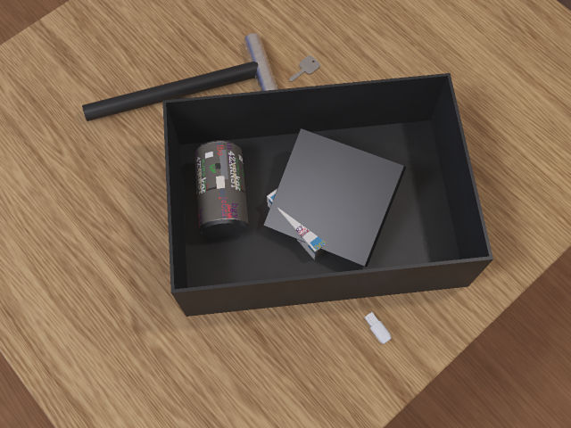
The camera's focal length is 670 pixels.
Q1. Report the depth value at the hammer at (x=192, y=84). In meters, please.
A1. about 0.99 m

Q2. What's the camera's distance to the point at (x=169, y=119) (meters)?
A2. about 0.88 m

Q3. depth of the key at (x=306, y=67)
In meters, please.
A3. about 1.02 m

